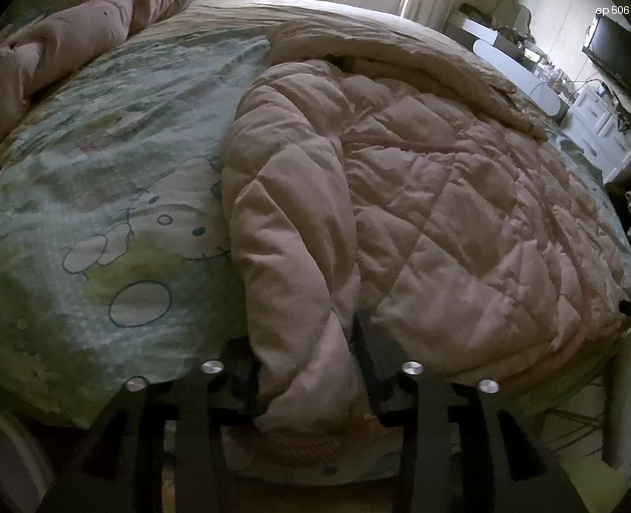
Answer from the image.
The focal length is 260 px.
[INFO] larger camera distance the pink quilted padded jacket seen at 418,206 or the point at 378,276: the pink quilted padded jacket seen at 418,206
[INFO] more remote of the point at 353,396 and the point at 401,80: the point at 401,80
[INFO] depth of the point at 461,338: 0.111 m
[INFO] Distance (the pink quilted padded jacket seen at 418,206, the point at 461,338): 0.080 m
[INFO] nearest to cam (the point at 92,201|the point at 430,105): the point at 92,201
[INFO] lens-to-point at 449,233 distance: 0.141 m
